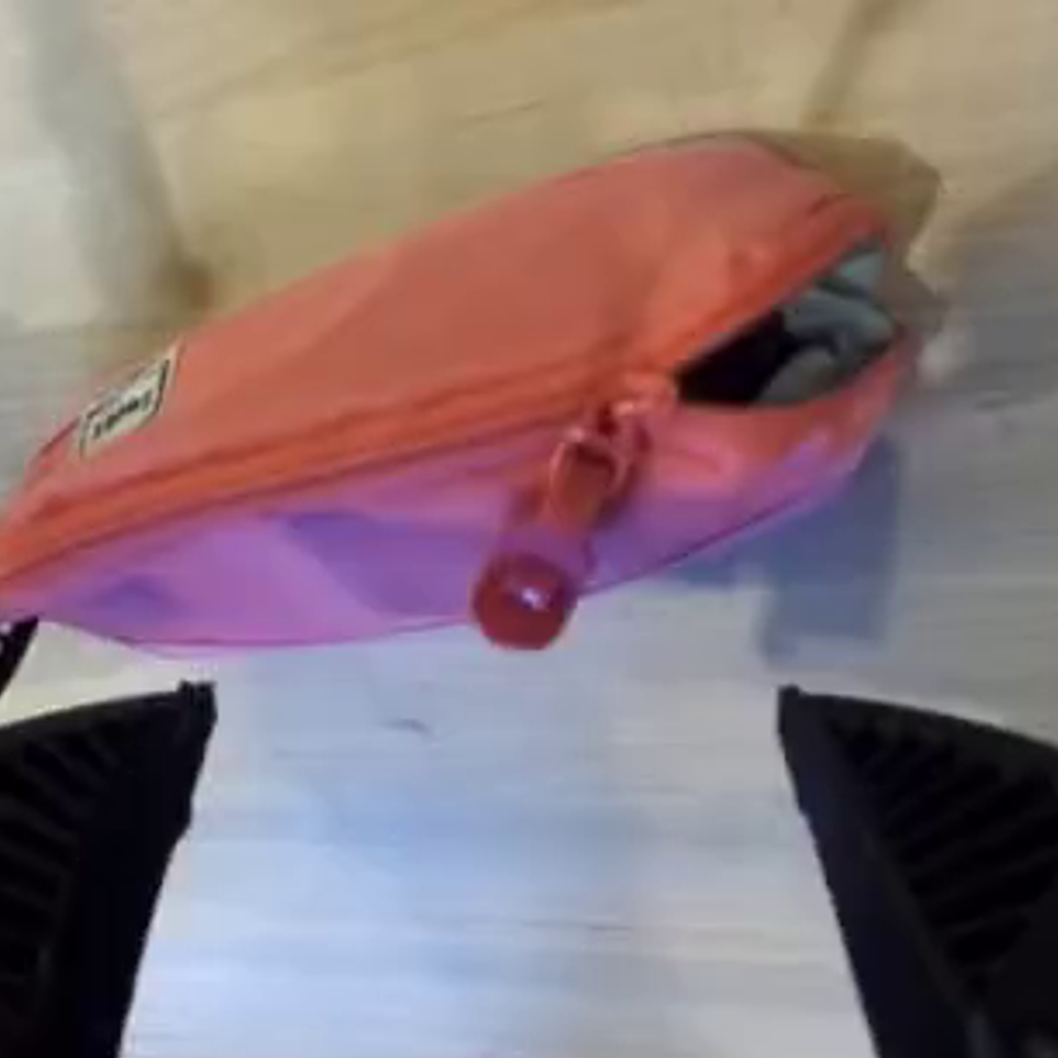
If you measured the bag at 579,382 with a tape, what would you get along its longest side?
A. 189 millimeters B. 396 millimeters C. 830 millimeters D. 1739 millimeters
A
